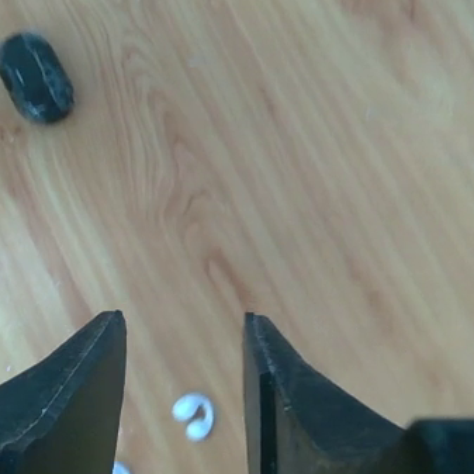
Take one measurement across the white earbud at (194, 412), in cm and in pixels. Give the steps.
True size: about 2.9 cm
Edges: (183, 395), (209, 434)
Size in pixels = sqrt((209 - 183)^2 + (434 - 395)^2) = 47 px
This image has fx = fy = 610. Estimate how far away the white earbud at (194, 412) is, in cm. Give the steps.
Depth = focal length * true size / size in pixels = 610 * 2.9 / 47 = 37.6 cm
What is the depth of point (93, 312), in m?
0.393
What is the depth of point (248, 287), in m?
0.397
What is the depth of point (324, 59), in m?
0.422
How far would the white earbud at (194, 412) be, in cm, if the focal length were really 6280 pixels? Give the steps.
Depth = focal length * true size / size in pixels = 6280 * 2.9 / 47 = 387.5 cm
